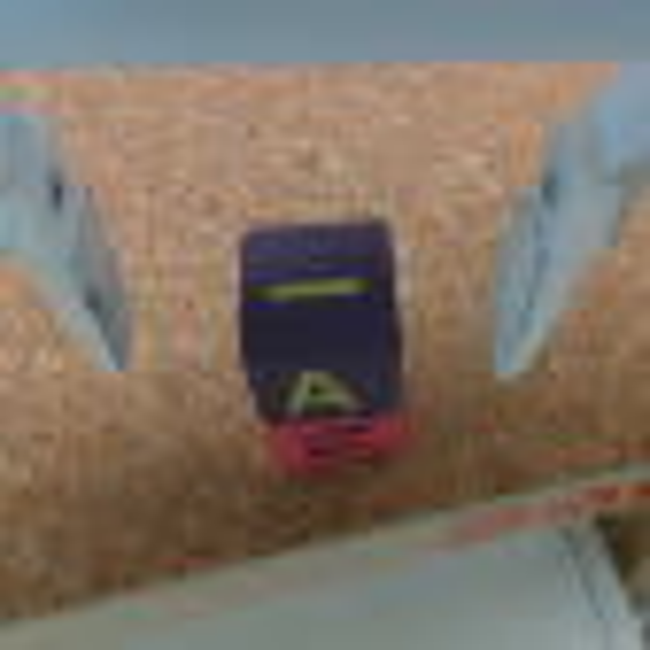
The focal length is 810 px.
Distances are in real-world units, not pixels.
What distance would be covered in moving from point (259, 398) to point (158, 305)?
87 mm

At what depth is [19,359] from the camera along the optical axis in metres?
0.253

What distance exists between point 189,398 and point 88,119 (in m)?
0.127

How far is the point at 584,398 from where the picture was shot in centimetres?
23.3

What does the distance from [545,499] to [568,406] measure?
27 millimetres

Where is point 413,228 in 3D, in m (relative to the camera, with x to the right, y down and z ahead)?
(0.027, -0.032, 0.267)

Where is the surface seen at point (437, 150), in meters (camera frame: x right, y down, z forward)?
(0.036, -0.061, 0.284)

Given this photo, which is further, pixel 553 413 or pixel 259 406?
pixel 553 413

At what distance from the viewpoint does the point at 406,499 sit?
0.726ft

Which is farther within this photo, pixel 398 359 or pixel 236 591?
pixel 236 591

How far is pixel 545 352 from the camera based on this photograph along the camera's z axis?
241 millimetres

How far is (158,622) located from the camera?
0.241m

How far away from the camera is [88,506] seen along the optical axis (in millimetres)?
227

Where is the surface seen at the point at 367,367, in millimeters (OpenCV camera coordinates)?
(7, 9, 173)

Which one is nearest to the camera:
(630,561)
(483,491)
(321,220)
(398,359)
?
(398,359)

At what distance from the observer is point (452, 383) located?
9.37 inches

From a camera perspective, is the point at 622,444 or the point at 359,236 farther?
the point at 622,444

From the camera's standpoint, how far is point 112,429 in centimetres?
23.8

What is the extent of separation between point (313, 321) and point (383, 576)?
0.571 feet

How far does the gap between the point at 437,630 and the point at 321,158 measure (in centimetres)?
17.8

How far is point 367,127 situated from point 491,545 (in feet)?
0.547

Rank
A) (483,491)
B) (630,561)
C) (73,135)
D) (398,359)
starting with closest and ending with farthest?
(398,359), (483,491), (73,135), (630,561)

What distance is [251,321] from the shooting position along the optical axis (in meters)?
0.172
